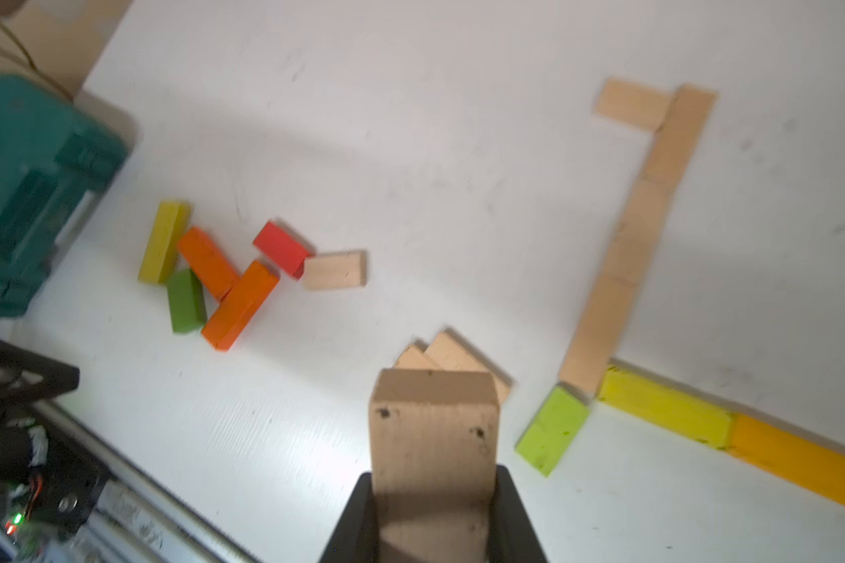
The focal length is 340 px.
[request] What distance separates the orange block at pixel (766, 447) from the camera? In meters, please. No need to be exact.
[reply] 0.24 meters
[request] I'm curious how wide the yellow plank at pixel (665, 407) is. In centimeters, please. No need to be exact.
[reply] 3 centimeters
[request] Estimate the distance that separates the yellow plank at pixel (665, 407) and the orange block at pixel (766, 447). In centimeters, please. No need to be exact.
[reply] 7 centimeters
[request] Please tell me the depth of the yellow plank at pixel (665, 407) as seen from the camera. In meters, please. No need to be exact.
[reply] 0.26 meters
